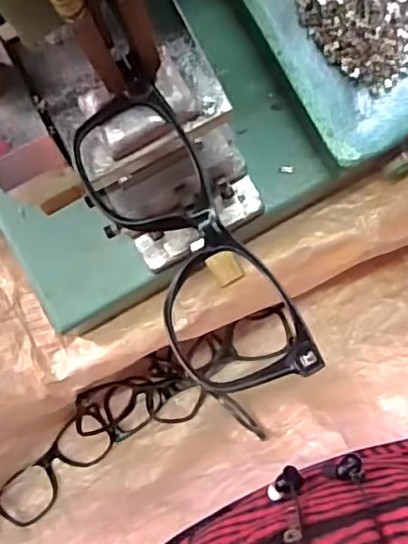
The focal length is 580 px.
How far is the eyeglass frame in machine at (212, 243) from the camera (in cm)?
22.5
